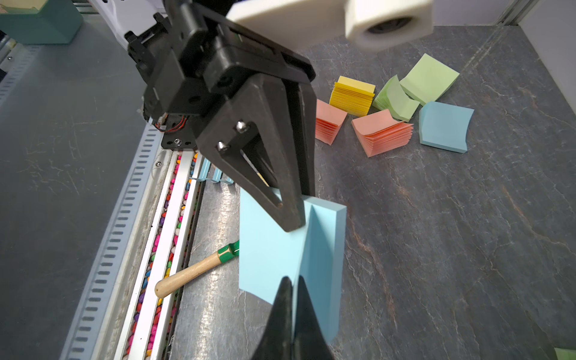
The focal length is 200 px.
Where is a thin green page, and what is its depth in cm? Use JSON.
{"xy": [430, 76], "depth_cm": 40.1}
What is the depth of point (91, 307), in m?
0.286
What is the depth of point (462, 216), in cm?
32.1
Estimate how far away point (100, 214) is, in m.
0.337
